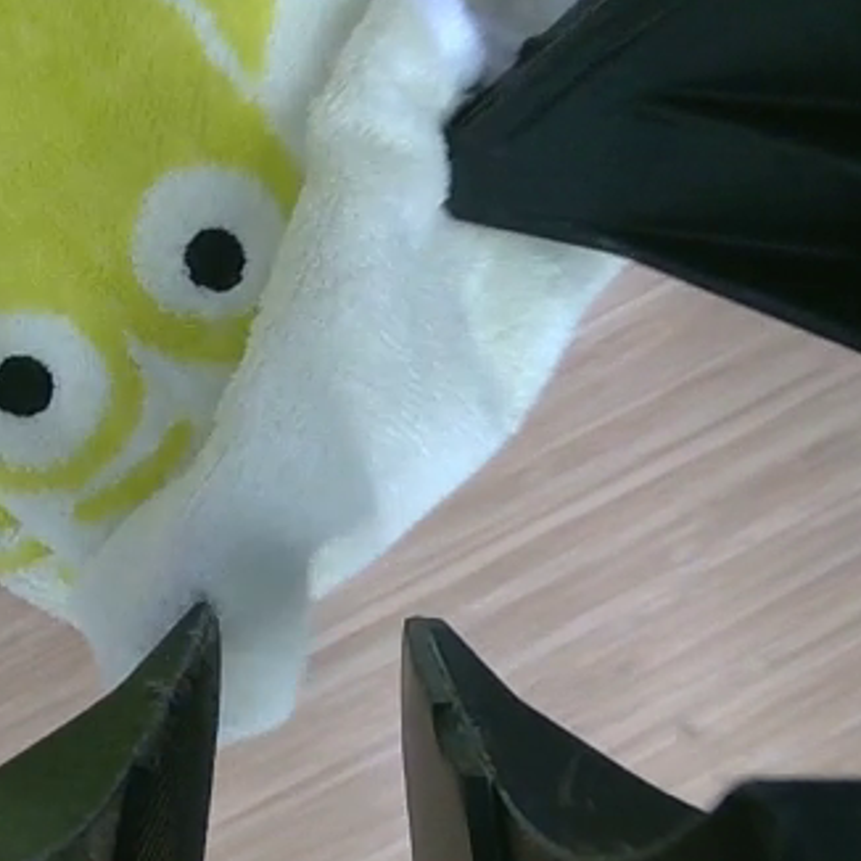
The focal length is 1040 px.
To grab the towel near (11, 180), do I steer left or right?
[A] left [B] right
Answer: [A]
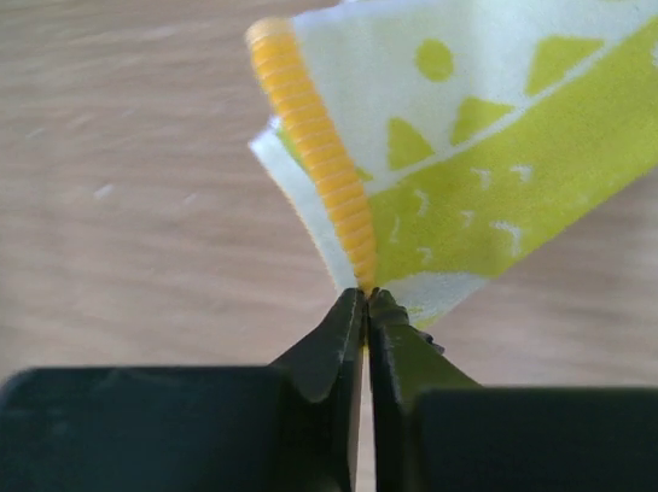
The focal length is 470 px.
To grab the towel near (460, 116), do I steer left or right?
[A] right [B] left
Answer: [A]
